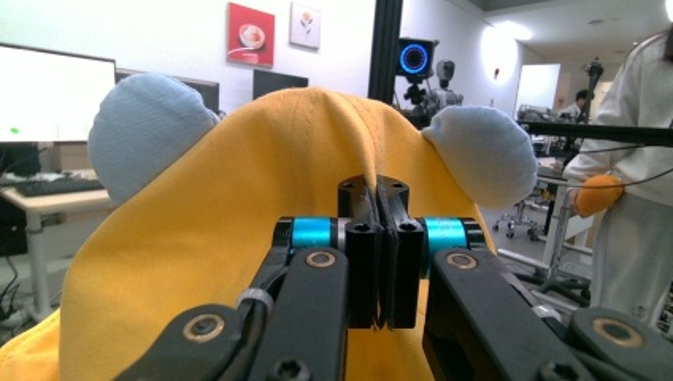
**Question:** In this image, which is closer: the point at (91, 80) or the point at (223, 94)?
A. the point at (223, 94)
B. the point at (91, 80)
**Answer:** B. the point at (91, 80)

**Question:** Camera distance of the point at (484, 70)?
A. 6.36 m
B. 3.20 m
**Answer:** A. 6.36 m

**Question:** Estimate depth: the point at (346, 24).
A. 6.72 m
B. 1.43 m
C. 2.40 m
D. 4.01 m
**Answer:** D. 4.01 m

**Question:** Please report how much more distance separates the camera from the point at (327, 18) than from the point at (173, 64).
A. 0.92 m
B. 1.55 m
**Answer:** A. 0.92 m

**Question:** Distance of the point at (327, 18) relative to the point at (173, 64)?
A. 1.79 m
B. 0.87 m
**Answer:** A. 1.79 m

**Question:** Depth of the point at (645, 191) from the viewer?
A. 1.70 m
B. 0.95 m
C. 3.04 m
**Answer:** B. 0.95 m

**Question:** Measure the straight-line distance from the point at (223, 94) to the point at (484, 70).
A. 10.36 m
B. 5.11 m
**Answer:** B. 5.11 m

